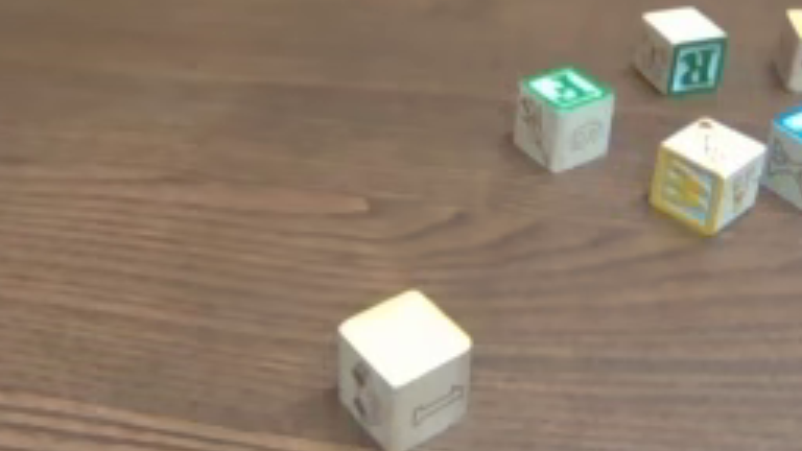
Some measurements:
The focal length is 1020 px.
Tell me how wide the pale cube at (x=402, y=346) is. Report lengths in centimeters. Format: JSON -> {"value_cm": 4.4}
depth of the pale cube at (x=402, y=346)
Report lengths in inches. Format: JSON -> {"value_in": 11.7}
